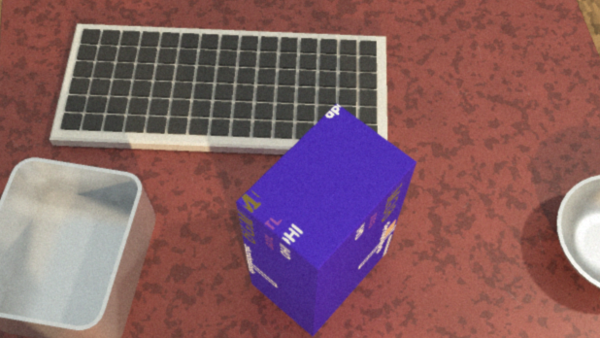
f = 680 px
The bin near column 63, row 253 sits 56.9 centimeters from the camera.
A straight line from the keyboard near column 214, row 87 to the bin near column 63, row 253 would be 19.8 centimeters long.
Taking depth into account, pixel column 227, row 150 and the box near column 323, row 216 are 22.0 centimeters apart.
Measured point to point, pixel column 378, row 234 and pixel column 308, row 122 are 16.3 centimeters apart.
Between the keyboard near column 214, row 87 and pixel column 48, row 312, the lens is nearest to pixel column 48, row 312.
